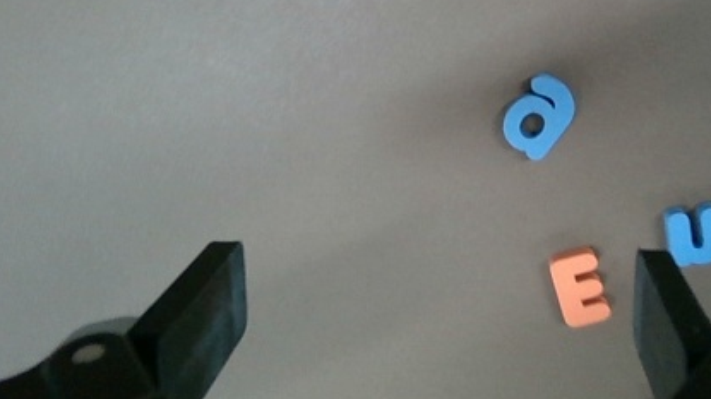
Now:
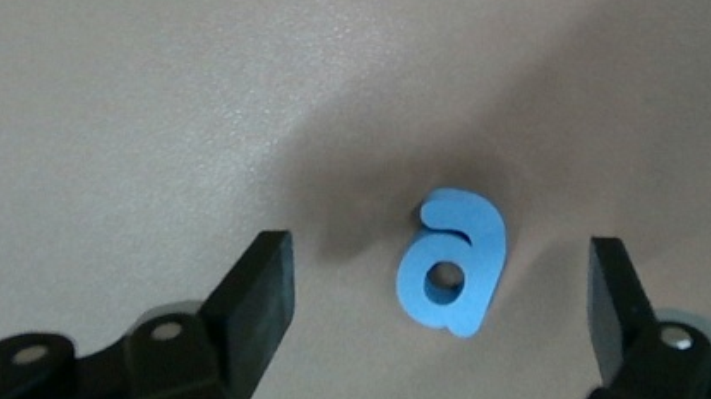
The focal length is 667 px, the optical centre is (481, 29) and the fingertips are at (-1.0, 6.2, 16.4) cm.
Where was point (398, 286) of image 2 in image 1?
[504, 123]
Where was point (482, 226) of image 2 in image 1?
[563, 98]
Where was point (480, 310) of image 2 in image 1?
[549, 146]
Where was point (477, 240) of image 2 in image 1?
[558, 105]
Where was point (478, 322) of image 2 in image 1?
[546, 153]
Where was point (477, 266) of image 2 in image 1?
[554, 119]
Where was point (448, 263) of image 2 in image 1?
[537, 114]
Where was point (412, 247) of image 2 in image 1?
[518, 101]
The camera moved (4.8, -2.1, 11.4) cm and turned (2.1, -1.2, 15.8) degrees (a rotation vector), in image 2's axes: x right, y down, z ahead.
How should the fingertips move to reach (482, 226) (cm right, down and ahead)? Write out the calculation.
Same point in image 1: (563, 98)
Lens distortion: small
With the camera's turn undone = (563, 98) rotated by (-2.1, 1.2, -15.8) degrees = (597, 96)
Parallax in y = 96 - 226 = -130 px
Pixels from centre = 96 - 29 = 67 px
Depth = (focal length × move down - pixels from centre × move ahead) / parallax = (667 × (-2.1) - 67 × 11.4) / (-130) = (-1400.7 - 763.8) / (-130) = -2164.5 / (-130) = 16.6 cm
Right of the camera = (x - centre x) × depth / focal length = (482 - 481) × 16.6 / 667 = 0.0 cm
Down from the camera = (y - centre y) × depth / focal length = (226 - 29) × 16.6 / 667 = 4.9 cm
From the fingertips = (right, down, depth) - fingertips = (0.0, 4.9, 16.6) - (-1.0, 6.2, 16.4) = (1.0, -1.3, 0.2) cm
If I closed now, would that point be between the fingertips? maybe
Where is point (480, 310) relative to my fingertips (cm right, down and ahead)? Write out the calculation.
Same point in image 1: (549, 146)
Lens distortion: small
With the camera's turn undone = (549, 146) rotated by (-2.1, 1.2, -15.8) degrees = (596, 146)
Parallax in y = 146 - 310 = -164 px
Pixels from centre = 146 - 29 = 117 px
Depth = (focal length × move down - pixels from centre × move ahead) / parallax = (667 × (-2.1) - 117 × 11.4) / (-164) = (-1400.7 - 1333.8) / (-164) = -2734.5 / (-164) = 16.7 cm
Right of the camera = (x - centre x) × depth / focal length = (480 - 481) × 16.7 / 667 = 0.0 cm
Down from the camera = (y - centre y) × depth / focal length = (310 - 29) × 16.7 / 667 = 7.0 cm
From the fingertips = (right, down, depth) - fingertips = (0.0, 7.0, 16.7) - (-1.0, 6.2, 16.4) = (1.0, 0.8, 0.3) cm
If I closed now, would that point be between the fingertips? yes
